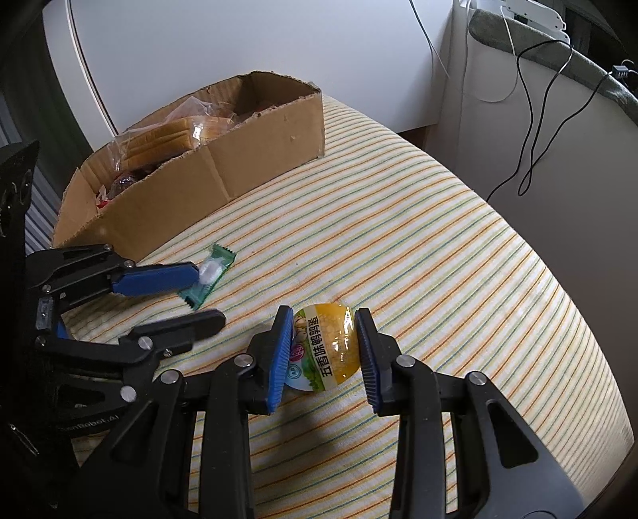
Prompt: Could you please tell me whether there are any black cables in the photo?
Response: Yes, there are black cables near the upper right.

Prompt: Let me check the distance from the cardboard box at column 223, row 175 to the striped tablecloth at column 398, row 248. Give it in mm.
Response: 134

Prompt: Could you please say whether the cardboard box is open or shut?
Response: The cardboard box is open at the top.

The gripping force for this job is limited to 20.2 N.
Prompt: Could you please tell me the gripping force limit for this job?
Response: The gripping force limit is 20.2 N.

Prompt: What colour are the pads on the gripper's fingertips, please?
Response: Blue.

